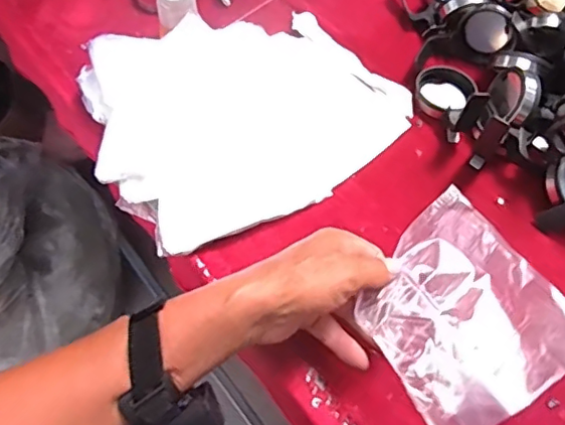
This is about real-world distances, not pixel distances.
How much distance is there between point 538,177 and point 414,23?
0.850 ft

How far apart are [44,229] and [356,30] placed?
2.360 ft

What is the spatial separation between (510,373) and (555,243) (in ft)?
0.650

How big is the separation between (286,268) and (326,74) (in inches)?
12.57

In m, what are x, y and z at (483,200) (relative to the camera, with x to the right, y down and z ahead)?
(0.216, -0.013, 0.597)

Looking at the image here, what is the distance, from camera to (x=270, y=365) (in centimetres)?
50.7

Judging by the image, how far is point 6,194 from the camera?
3.291 ft

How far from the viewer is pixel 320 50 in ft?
2.233

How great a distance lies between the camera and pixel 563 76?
0.638m

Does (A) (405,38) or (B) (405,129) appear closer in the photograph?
(B) (405,129)

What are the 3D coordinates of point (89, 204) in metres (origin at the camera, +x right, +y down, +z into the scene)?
(-0.368, -0.020, 1.140)

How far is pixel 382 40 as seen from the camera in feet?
2.312

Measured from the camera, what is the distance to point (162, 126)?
1.933 ft

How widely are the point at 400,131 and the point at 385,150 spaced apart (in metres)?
0.034

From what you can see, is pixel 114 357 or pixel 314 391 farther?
pixel 314 391

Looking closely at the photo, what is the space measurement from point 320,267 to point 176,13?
369mm

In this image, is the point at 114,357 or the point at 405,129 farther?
the point at 405,129

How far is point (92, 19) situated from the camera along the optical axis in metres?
0.706

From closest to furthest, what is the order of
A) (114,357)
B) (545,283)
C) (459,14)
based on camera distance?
(114,357), (545,283), (459,14)

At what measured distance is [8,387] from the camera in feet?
1.248

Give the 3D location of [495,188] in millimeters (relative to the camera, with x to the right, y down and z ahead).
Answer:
(233, -26, 606)

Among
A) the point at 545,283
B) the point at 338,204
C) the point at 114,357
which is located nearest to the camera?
the point at 114,357

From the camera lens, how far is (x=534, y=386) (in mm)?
427
